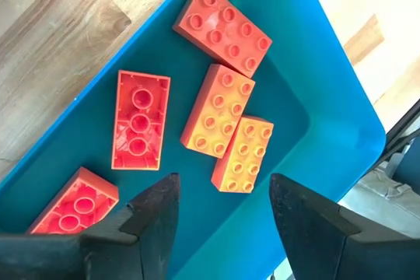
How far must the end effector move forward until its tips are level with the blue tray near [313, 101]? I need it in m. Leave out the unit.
0.126
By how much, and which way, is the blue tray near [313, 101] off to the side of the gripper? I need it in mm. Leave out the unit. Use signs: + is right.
85
